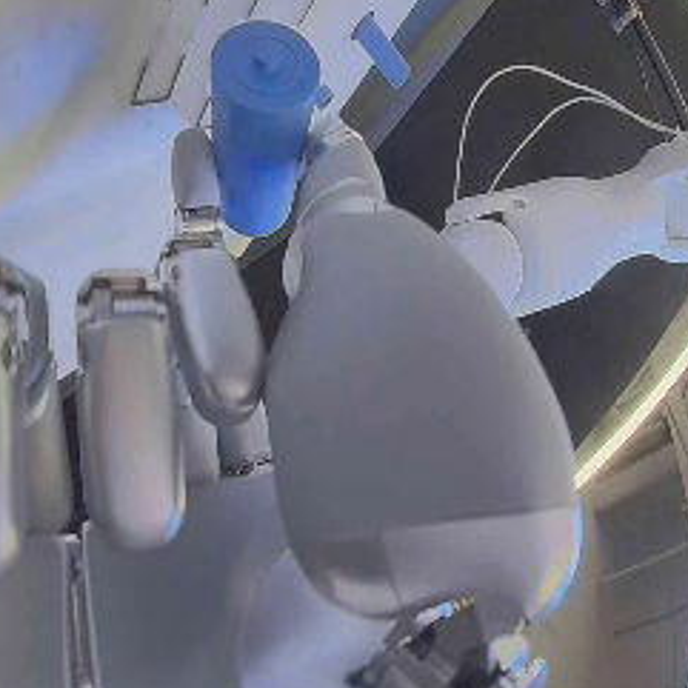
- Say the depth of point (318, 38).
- About 19.6 centimeters.
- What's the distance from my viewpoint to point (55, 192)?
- About 12.2 centimeters.
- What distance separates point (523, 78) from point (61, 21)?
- It comes to 77.1 centimeters.
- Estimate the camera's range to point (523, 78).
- I'd say 62.6 centimeters.
